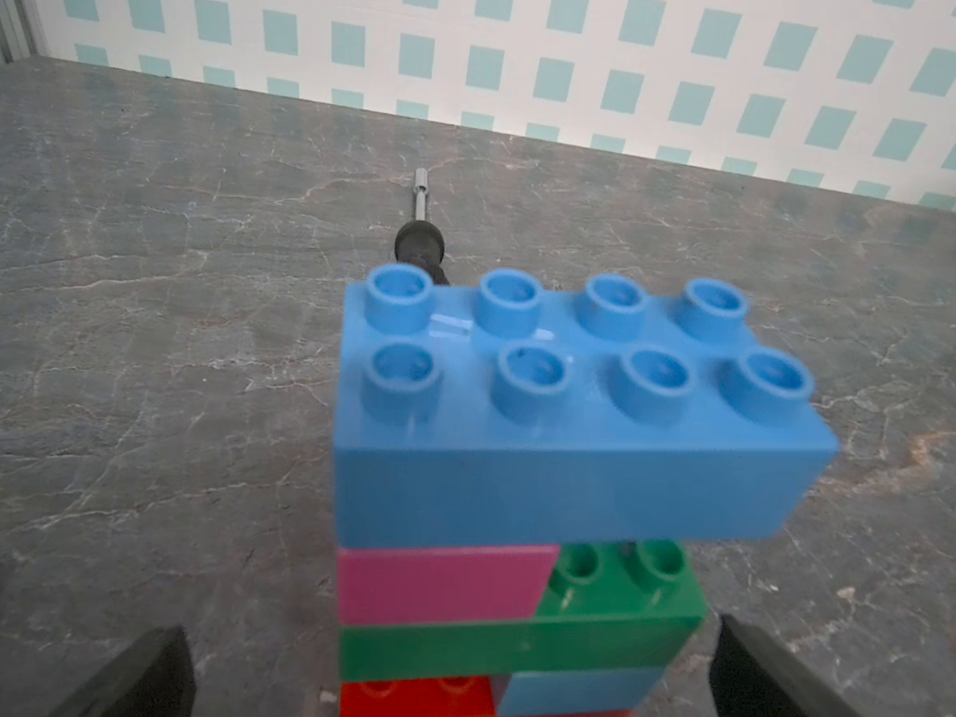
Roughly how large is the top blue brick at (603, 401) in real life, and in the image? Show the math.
Real size ≈ 5.8 cm
Edges: (336, 407), (808, 398)
Apparent size = √((808 - 336)² + (407 - 398)²) = 472 px
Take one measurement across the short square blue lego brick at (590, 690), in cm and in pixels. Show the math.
Real size ≈ 3.3 cm
Edges: (492, 695), (653, 688)
Apparent size = √((653 - 492)² + (695 - 688)²) = 161 px
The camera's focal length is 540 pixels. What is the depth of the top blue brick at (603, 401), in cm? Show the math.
Depth = focal length × real size / apparent size = 540 × 5.8 / 472 = 6.6 cm
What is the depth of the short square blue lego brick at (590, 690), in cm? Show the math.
Depth = focal length × real size / apparent size = 540 × 3.3 / 161 = 11.1 cm
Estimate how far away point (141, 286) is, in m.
0.24
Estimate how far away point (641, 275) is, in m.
0.30
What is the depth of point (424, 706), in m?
0.11
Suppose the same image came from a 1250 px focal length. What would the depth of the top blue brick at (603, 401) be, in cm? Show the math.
Depth = focal length × real size / apparent size = 1250 × 5.8 / 472 = 15.4 cm
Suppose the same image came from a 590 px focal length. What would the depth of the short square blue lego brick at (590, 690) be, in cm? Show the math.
Depth = focal length × real size / apparent size = 590 × 3.3 / 161 = 12.1 cm
